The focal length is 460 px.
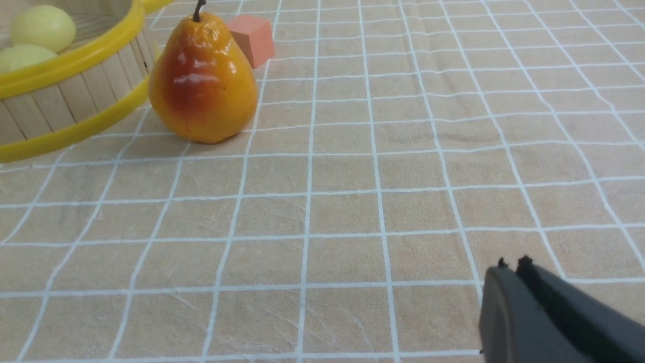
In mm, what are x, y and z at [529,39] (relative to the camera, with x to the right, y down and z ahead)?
(198, -151, 460)

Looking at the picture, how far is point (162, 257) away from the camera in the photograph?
0.282 m

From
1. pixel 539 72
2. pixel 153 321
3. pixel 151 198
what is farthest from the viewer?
pixel 539 72

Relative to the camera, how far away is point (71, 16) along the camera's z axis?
0.479 m

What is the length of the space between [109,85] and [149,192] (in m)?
0.116

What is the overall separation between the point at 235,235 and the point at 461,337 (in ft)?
0.483

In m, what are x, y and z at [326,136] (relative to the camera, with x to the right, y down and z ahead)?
(-0.005, -0.042, 0.362)

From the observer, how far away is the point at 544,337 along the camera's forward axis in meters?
0.084

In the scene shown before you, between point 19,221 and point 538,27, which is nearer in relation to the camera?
point 19,221

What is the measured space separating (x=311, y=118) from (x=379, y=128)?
0.191 ft

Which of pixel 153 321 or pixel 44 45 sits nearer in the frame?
pixel 153 321

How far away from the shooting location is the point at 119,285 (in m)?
0.268

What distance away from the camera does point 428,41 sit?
47.2 centimetres

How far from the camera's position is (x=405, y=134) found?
358 mm

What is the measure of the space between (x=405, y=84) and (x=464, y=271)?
0.680ft

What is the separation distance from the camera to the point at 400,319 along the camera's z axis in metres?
0.240

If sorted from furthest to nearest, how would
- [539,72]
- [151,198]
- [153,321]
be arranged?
[539,72] > [151,198] > [153,321]

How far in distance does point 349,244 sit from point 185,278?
99mm

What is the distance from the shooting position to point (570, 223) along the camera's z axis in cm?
28.0

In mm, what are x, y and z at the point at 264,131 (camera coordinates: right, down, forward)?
(-55, -48, 371)

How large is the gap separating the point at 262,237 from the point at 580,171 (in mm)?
219

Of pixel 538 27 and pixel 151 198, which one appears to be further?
pixel 538 27

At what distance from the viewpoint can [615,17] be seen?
483 millimetres
